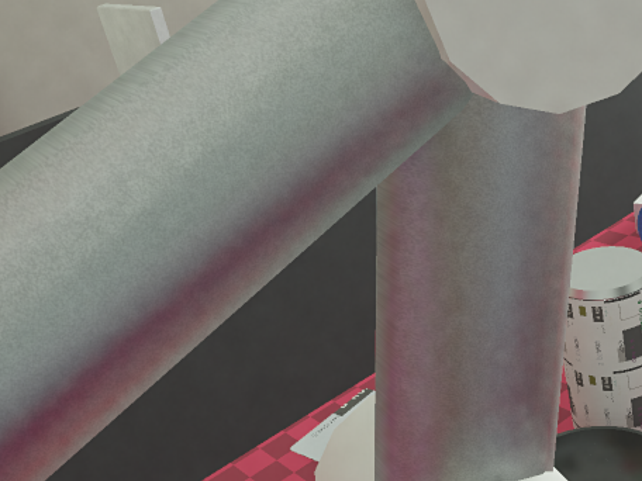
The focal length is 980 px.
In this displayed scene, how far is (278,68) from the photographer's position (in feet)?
0.774

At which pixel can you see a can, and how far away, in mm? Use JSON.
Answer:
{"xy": [615, 342], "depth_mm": 590}

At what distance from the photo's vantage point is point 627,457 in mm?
600

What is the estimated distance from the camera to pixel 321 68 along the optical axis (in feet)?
0.777

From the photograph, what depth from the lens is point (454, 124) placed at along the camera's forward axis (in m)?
0.274

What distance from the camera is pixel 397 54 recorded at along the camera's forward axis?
0.800ft
